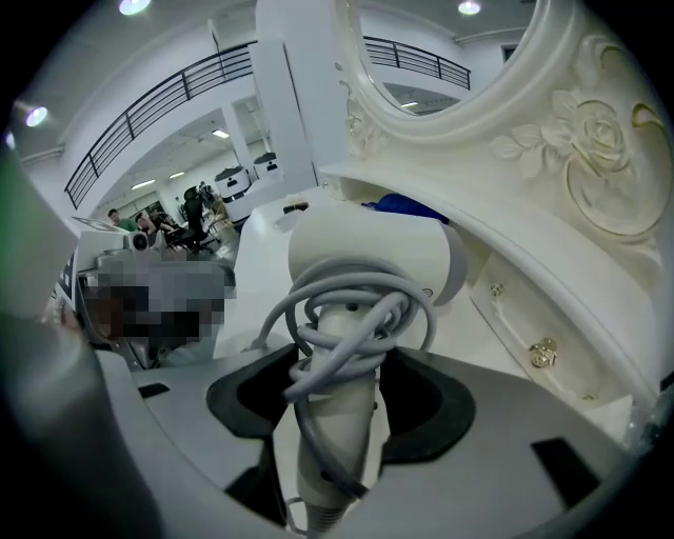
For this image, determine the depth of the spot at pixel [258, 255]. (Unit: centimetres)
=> ~30 cm
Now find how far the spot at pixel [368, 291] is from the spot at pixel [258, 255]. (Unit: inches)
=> ~11 in
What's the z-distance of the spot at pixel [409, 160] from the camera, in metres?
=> ~0.27 m
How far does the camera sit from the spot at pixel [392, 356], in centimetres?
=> ~7 cm
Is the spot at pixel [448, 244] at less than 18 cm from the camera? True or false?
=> true
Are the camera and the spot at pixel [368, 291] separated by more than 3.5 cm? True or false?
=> true
